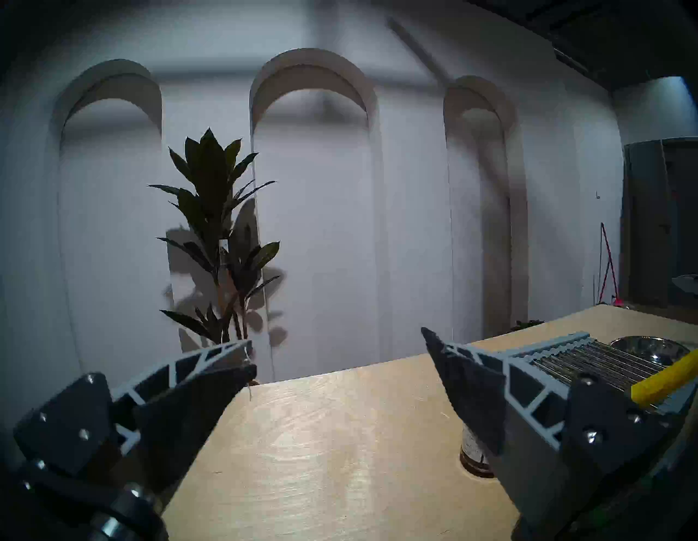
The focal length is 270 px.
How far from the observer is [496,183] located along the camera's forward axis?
7.061 ft

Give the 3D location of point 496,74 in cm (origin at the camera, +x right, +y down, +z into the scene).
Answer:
(125.8, -159.5, 187.0)

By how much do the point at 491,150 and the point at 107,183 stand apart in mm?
2839

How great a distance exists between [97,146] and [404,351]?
2.42 meters

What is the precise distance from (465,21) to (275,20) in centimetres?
155.0

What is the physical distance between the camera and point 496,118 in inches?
83.15

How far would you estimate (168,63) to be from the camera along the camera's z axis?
124.9 cm

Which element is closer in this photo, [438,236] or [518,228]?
[438,236]

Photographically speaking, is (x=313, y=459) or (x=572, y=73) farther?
(x=572, y=73)

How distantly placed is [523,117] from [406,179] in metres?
1.32

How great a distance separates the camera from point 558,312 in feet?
7.33

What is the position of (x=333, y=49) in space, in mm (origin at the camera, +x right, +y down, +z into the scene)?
(-60, -1384, 1508)

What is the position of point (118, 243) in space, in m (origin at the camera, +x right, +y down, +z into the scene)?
(-1.362, -0.153, 1.433)

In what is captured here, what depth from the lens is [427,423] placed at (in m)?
0.34

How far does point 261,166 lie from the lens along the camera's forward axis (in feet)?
5.40

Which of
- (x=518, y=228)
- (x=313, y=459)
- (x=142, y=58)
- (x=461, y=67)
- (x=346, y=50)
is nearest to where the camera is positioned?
(x=313, y=459)

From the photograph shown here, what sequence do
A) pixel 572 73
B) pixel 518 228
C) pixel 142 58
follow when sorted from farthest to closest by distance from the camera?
1. pixel 572 73
2. pixel 518 228
3. pixel 142 58

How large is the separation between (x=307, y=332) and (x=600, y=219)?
3659 mm

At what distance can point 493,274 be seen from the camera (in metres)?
2.21

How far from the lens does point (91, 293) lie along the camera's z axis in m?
1.41

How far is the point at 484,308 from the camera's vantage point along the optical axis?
2.21 meters

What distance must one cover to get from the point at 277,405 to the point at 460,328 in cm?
208.2

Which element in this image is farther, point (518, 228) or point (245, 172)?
point (518, 228)
